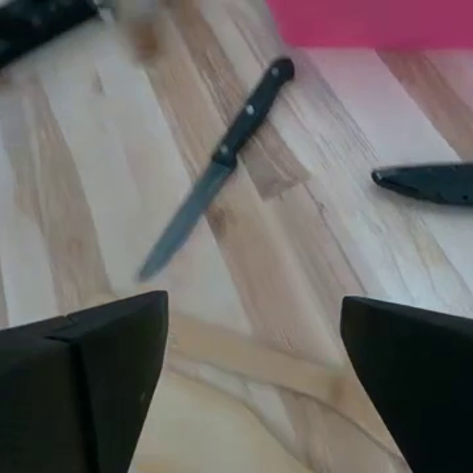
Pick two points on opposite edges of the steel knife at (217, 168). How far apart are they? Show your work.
Physical size ≈ 20.7 cm
Endpoints: (149, 278), (287, 58)
Size in the image = √((287 − 149)² + (278 − 58)²) = 260 px
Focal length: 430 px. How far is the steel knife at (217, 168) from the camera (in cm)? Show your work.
Distance = focal length × physical size ÷ size in the image = 430 × 20.7 ÷ 260 = 34.2 cm
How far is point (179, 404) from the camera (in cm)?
27.9
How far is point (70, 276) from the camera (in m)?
0.343
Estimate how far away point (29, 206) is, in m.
0.383
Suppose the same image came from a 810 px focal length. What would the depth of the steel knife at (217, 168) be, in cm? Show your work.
Distance = focal length × physical size ÷ size in the image = 810 × 20.7 ÷ 260 = 64.5 cm
